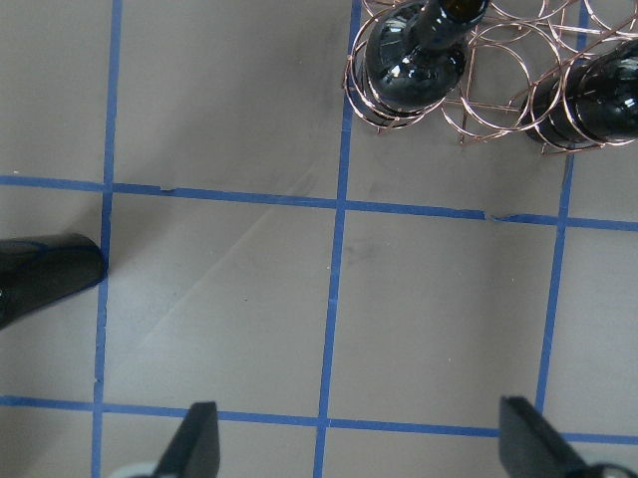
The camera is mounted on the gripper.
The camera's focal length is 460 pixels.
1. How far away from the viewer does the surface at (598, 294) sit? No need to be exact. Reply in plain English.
The surface at (598, 294) sits 0.50 m from the camera.
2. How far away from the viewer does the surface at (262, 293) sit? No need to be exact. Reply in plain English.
The surface at (262, 293) sits 0.49 m from the camera.
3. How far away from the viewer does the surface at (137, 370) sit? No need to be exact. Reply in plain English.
The surface at (137, 370) sits 0.50 m from the camera.
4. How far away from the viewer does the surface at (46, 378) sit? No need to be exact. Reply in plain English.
The surface at (46, 378) sits 0.50 m from the camera.
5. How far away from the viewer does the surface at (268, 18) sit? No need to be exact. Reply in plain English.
The surface at (268, 18) sits 0.47 m from the camera.
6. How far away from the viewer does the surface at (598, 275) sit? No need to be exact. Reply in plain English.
The surface at (598, 275) sits 0.50 m from the camera.
